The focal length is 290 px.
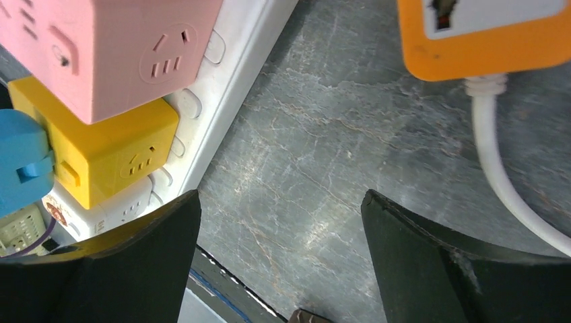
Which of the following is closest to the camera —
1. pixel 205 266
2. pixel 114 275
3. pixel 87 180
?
pixel 114 275

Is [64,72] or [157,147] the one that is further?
[157,147]

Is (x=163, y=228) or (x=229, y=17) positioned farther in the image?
(x=229, y=17)

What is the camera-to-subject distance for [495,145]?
0.399 feet

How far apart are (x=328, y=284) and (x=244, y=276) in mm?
109

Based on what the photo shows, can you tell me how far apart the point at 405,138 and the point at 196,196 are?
0.109 meters

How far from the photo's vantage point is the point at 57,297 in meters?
0.056

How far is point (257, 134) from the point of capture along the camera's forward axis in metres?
0.199

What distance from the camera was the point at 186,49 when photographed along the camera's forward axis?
0.128m

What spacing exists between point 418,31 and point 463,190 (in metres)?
0.090

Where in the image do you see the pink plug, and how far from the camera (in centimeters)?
(121, 47), 9.9 centimeters

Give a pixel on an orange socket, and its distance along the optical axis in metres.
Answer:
(485, 27), 0.087 metres

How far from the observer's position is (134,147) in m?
0.161

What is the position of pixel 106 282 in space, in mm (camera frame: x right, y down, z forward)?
(-43, 29, 69)

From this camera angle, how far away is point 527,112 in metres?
0.117

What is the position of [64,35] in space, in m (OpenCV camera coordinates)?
(-0.073, -0.042, 0.095)

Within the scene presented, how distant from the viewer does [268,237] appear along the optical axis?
0.255 metres

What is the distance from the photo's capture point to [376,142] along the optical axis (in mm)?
158

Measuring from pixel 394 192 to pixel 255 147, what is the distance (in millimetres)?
96
